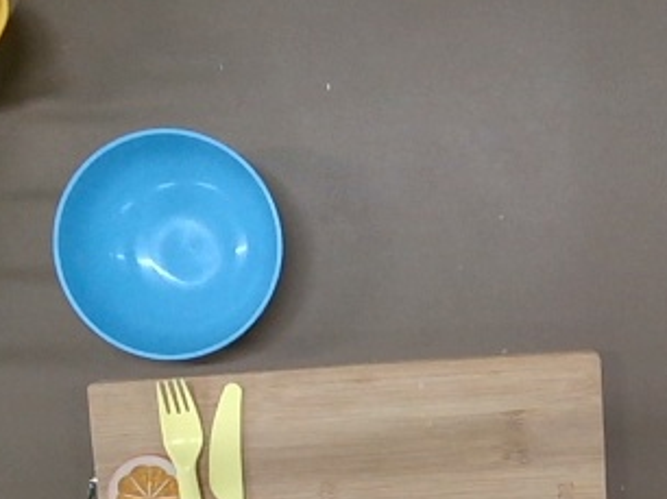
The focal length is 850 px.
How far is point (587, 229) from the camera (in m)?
0.545
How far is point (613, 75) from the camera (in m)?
0.537
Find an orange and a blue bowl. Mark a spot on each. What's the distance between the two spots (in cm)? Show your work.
Orange: pixel (144, 493), depth ≈ 54.3 cm
Blue bowl: pixel (168, 227), depth ≈ 53.1 cm
Difference in the image plane ≈ 17.1 cm
Depth difference = 54.3 - 53.1 = 1.2 cm
Distance = sqrt(difference in the image plane^2 + depth difference^2) = sqrt(17.1^2 + 1.2^2) = 17.1 cm
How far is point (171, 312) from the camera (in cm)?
52.9
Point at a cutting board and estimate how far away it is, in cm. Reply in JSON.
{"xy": [430, 493], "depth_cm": 54.6}
